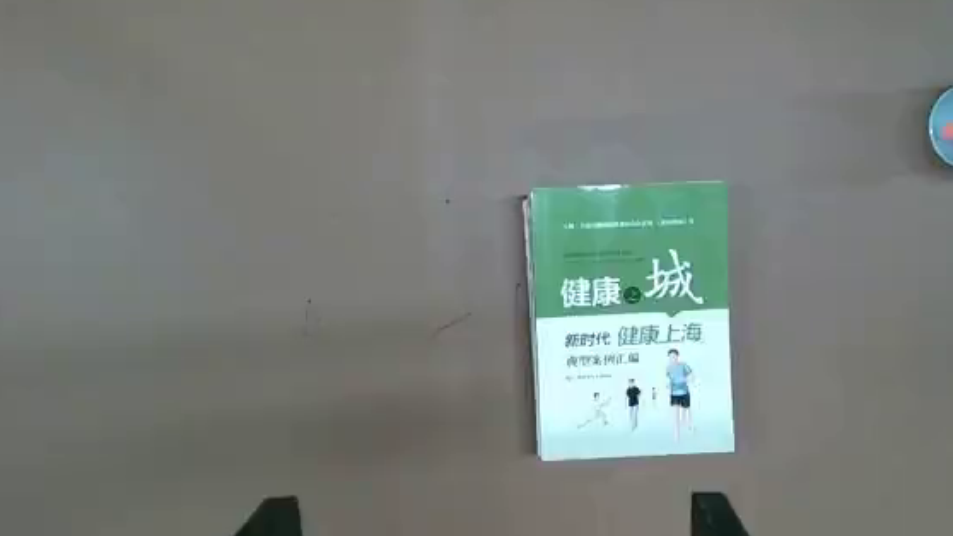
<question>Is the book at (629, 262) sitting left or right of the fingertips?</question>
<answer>right</answer>
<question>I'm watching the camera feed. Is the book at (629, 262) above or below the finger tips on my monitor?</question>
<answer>above</answer>
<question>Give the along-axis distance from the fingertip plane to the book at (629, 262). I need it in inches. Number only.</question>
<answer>16.7</answer>
